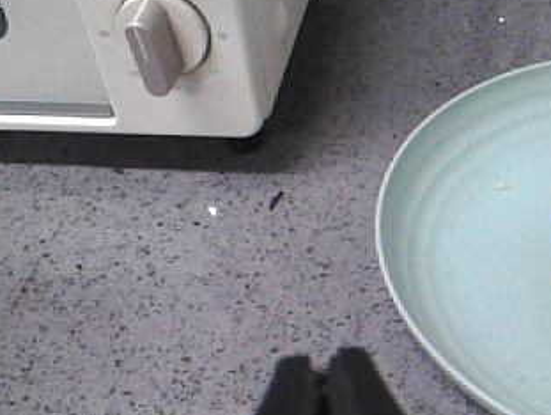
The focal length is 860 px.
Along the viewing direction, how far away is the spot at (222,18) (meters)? Approximately 0.322 m
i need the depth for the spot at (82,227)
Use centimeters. Approximately 37.2 cm
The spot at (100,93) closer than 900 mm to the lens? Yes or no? Yes
